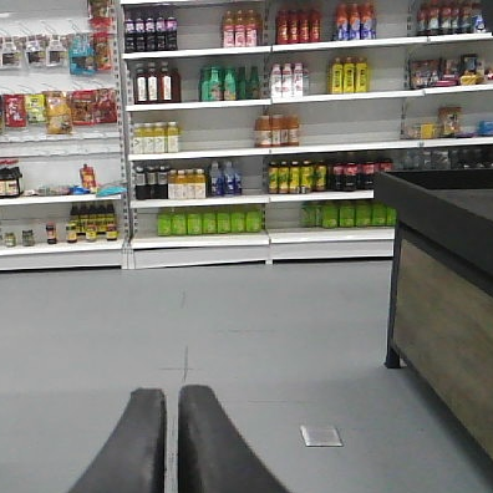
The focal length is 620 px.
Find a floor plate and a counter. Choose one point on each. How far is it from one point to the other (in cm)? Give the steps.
Floor plate: at (320, 436), depth ≈ 192.8 cm
Counter: at (467, 324), depth ≈ 166.9 cm
Offset in the image plane ≈ 49.5 cm
Depth offset = 192.8 − 166.9 = 25.9 cm
Total distance = √(offset in the image plane² + depth offset²) = √(49.5² + 25.9²) = 55.9 cm
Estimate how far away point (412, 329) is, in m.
2.093
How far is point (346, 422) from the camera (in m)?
2.001
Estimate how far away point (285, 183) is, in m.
3.888
